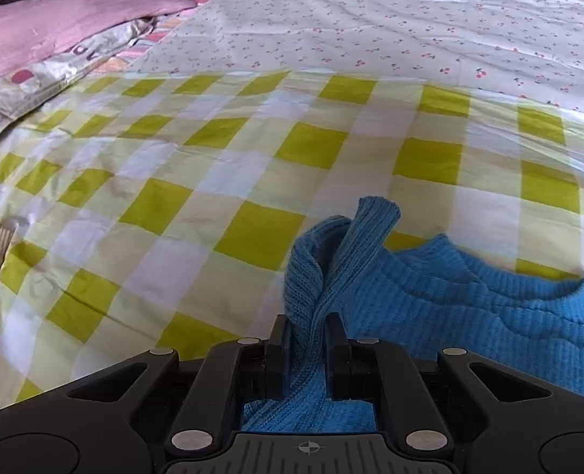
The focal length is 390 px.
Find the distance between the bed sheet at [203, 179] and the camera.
14.5 inches

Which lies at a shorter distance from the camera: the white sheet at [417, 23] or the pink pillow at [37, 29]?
the white sheet

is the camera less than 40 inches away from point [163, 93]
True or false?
true

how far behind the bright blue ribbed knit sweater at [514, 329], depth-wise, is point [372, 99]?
8.0 inches

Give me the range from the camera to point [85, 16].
27.1 inches

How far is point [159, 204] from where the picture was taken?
14.0 inches

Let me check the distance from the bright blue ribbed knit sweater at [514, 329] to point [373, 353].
6.9 inches

